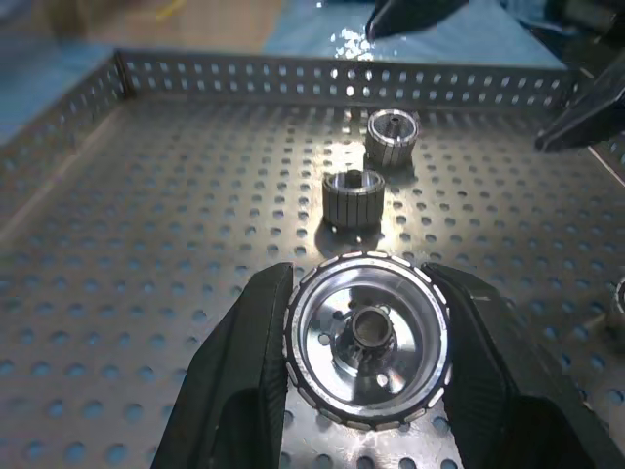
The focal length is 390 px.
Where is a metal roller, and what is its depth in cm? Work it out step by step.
Position in the image: (392, 127)
Endpoints: (388, 165), (396, 109)
Apparent span = √((396 − 388)² + (165 − 109)²) = 57 px
Physical span ≈ 4.2 cm
Depth = focal length × physical span / apparent span = 390 × 4.2 / 57 = 28.7 cm
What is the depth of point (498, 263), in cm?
20.5
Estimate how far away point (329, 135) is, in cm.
30.4
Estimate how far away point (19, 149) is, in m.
0.240
